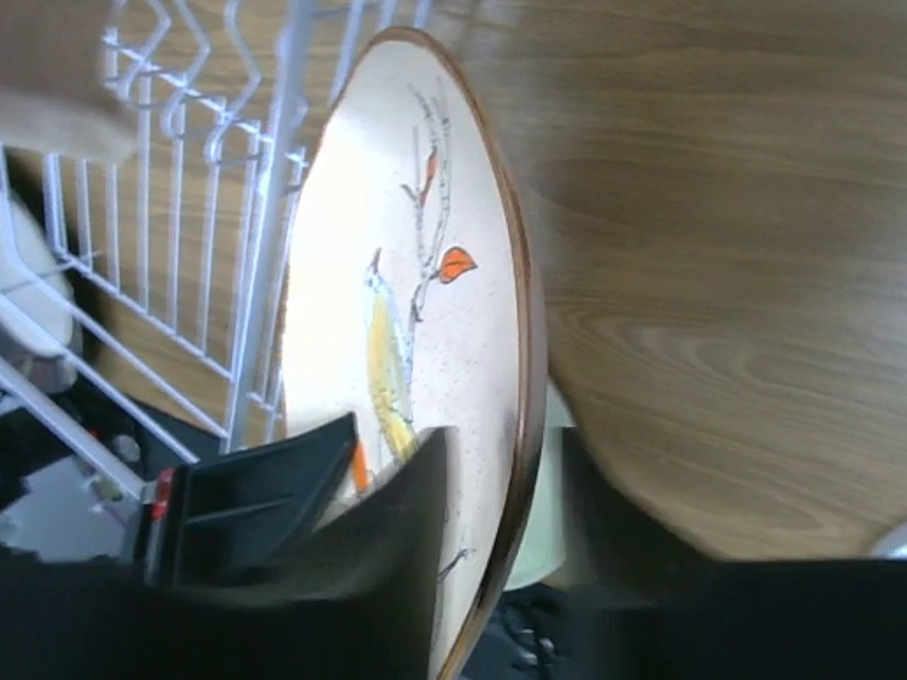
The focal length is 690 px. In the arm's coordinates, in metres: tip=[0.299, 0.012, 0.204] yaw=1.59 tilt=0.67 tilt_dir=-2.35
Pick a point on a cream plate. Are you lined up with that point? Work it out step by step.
Cream plate: pixel (415, 296)
Where the gripper would land, going straight down: (503, 444)
Offset right in the picture ~ -0.057 m
Offset up in the picture ~ 0.012 m
Picture right, in the arm's axes = (cos(yaw), sin(yaw)) = (cos(1.59), sin(1.59)) = (-0.019, 1.000)
Picture up, in the arm's axes = (-sin(yaw), cos(yaw)) = (-1.000, -0.019)
Move = offset right * picture right + offset up * picture up = -0.057 * (-0.019, 1.000) + 0.012 * (-1.000, -0.019) = (-0.011, -0.057) m
New position = tip + move = (0.299, 0.012) + (-0.011, -0.057) = (0.288, -0.045) m
Distance to move = sqrt((-0.011)**2 + (-0.057)**2) = 0.058 m
Lined up (within 0.02 m)? 0.058 >= 0.02, so no
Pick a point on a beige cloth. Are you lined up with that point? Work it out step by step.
Beige cloth: pixel (37, 64)
Where the gripper would land, going straight down: (503, 444)
Offset right in the picture ~ -0.125 m
Offset up in the picture ~ 0.077 m
Picture right, in the arm's axes = (cos(yaw), sin(yaw)) = (cos(1.59), sin(1.59)) = (-0.019, 1.000)
Picture up, in the arm's axes = (-sin(yaw), cos(yaw)) = (-1.000, -0.019)
Move = offset right * picture right + offset up * picture up = -0.125 * (-0.019, 1.000) + 0.077 * (-1.000, -0.019) = (-0.075, -0.126) m
New position = tip + move = (0.299, 0.012) + (-0.075, -0.126) = (0.224, -0.114) m
Distance to move = sqrt((-0.075)**2 + (-0.126)**2) = 0.147 m
Lined up (within 0.02 m)? 0.147 >= 0.02, so no
